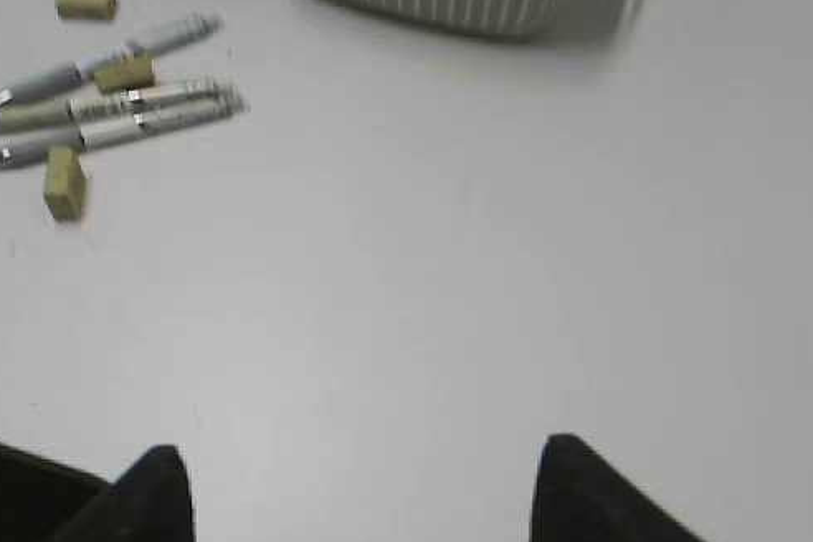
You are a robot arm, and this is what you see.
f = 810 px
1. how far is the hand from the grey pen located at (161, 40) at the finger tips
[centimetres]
~43.8 cm
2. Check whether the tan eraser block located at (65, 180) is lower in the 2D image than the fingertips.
No
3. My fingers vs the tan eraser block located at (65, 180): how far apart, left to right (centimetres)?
Left by 14.7 cm
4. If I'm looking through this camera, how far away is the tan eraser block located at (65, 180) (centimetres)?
~41.1 cm
